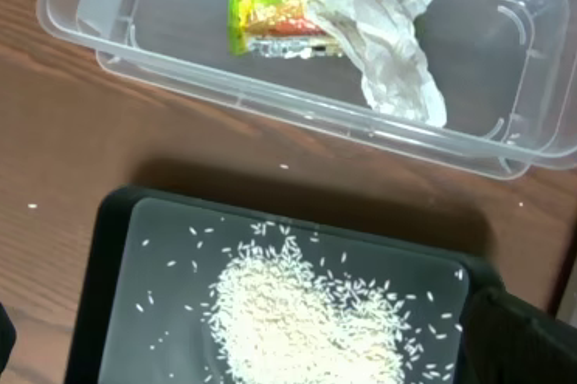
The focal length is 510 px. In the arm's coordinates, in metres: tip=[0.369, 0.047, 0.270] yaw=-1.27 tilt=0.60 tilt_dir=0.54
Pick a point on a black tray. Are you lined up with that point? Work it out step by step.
Black tray: pixel (169, 299)
Going straight down, the gripper lands at: (287, 232)
Gap right in the image ≈ -0.088 m
Gap up in the image ≈ -0.052 m
Image right, in the arm's axes = (cos(yaw), sin(yaw)) = (cos(-1.27), sin(-1.27)) = (0.296, -0.955)
Image up, in the arm's axes = (-sin(yaw), cos(yaw)) = (0.955, 0.296)
Move = gap right × image right + gap up × image up = -0.088 × (0.296, -0.955) + (-0.052) × (0.955, 0.296) = (-0.076, 0.069) m
New position = tip + move = (0.369, 0.047) + (-0.076, 0.069) = (0.293, 0.116) m
Length of the move = √((-0.076)² + 0.069²) = 0.103 m
Lined up (within 0.02 m)? 0.103 ≥ 0.02, so no
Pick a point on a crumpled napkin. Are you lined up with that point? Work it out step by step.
Crumpled napkin: pixel (390, 36)
Going straight down, the gripper lands at: (287, 232)
Gap right in the image ≈ 0.067 m
Gap up in the image ≈ 0.127 m
Image right, in the arm's axes = (cos(yaw), sin(yaw)) = (cos(-1.27), sin(-1.27)) = (0.296, -0.955)
Image up, in the arm's axes = (-sin(yaw), cos(yaw)) = (0.955, 0.296)
Move = gap right × image right + gap up × image up = 0.067 × (0.296, -0.955) + 0.127 × (0.955, 0.296) = (0.141, -0.026) m
New position = tip + move = (0.369, 0.047) + (0.141, -0.026) = (0.510, 0.021) m
Length of the move = √(0.141² + (-0.026)²) = 0.143 m
Lined up (within 0.02 m)? 0.143 ≥ 0.02, so no
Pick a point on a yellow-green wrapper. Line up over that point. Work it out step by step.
Yellow-green wrapper: pixel (276, 24)
Going straight down, the gripper lands at: (287, 232)
Gap right in the image ≈ -0.007 m
Gap up in the image ≈ 0.147 m
Image right, in the arm's axes = (cos(yaw), sin(yaw)) = (cos(-1.27), sin(-1.27)) = (0.296, -0.955)
Image up, in the arm's axes = (-sin(yaw), cos(yaw)) = (0.955, 0.296)
Move = gap right × image right + gap up × image up = -0.007 × (0.296, -0.955) + 0.147 × (0.955, 0.296) = (0.138, 0.050) m
New position = tip + move = (0.369, 0.047) + (0.138, 0.050) = (0.507, 0.097) m
Length of the move = √(0.138² + 0.050²) = 0.147 m
Lined up before the move (within 0.02 m)? 0.147 ≥ 0.02, so no
